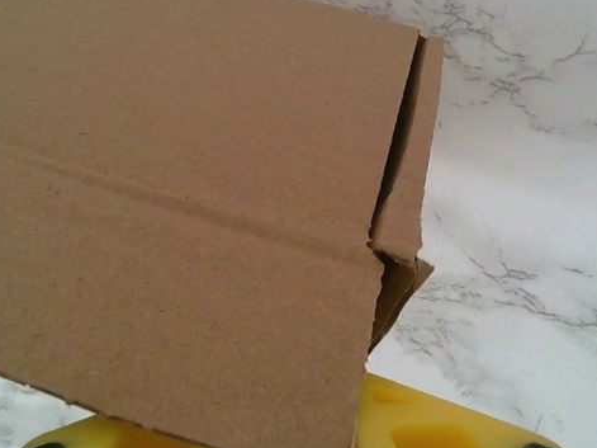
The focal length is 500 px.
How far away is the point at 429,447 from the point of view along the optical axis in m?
0.073

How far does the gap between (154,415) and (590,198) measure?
0.788 ft

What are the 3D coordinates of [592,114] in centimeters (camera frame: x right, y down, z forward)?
(14.3, -5.3, 24.0)

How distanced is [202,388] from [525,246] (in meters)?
0.216

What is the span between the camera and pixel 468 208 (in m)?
0.251

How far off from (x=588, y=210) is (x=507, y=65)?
0.266 feet

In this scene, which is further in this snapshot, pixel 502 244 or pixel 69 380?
pixel 502 244

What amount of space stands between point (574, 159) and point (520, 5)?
0.080 meters

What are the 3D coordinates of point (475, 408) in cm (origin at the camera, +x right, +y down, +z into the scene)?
(9.1, 9.4, 26.0)

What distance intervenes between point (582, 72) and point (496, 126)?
4.7 cm

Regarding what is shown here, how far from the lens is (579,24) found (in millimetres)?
237

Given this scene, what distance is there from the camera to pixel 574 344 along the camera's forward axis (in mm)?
251

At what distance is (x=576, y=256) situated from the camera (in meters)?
0.247

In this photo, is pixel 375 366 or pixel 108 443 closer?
pixel 108 443

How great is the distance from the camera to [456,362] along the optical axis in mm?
259

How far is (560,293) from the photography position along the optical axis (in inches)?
9.82

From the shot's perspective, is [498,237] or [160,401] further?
[498,237]

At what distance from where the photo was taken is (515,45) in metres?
0.242

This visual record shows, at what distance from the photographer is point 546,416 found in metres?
0.255

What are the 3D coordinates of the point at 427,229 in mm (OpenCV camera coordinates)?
(66, 2, 255)

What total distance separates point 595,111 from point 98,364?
0.251 metres
